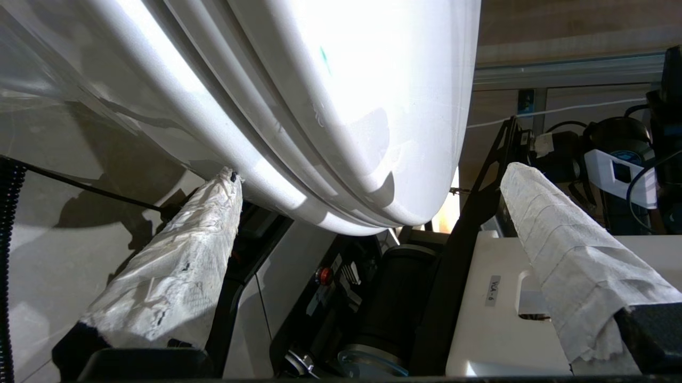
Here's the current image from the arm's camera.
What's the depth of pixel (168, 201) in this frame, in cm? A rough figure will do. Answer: It's 54 cm away.
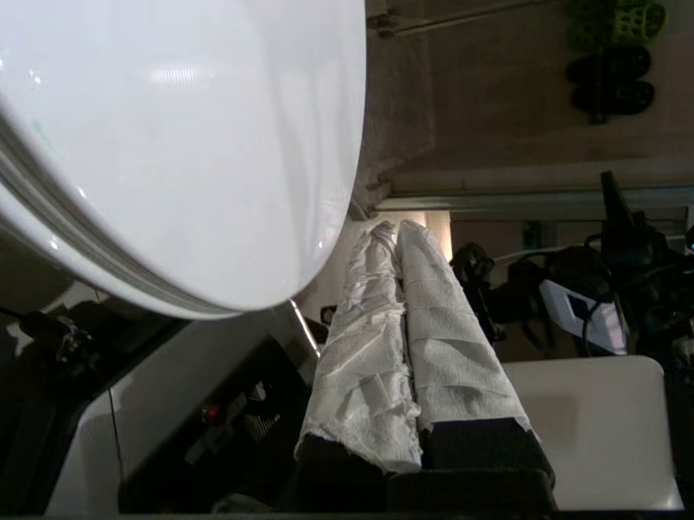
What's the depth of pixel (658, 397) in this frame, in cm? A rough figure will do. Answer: It's 30 cm away.
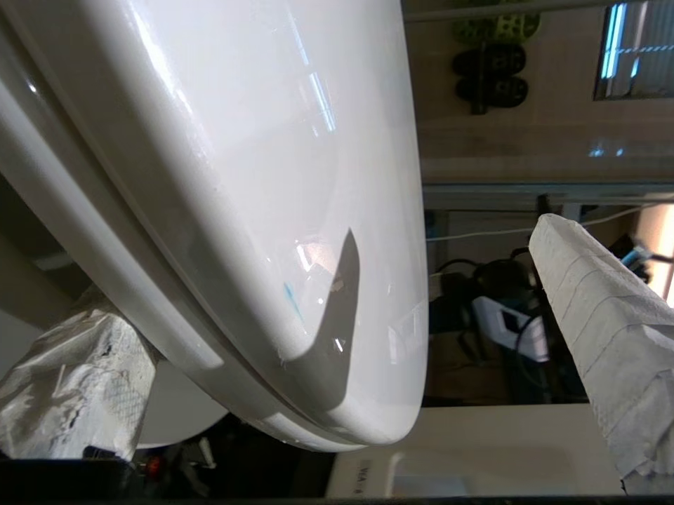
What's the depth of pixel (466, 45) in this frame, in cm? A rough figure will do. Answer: It's 137 cm away.
